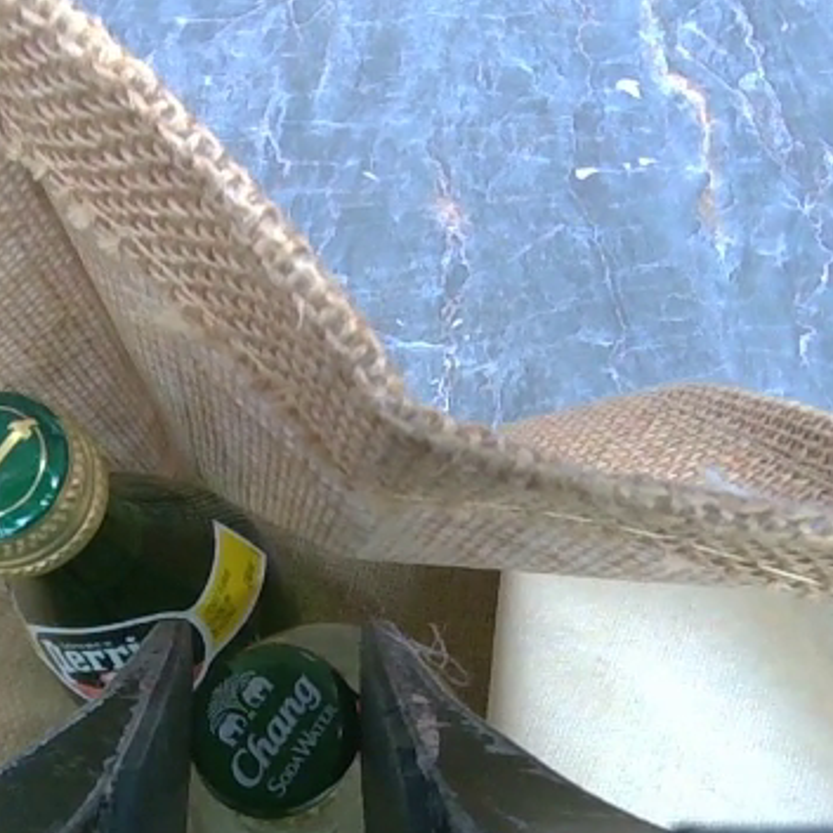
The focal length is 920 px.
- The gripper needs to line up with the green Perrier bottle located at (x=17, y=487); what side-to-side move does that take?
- left 1.4 in
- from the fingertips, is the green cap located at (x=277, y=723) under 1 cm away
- no
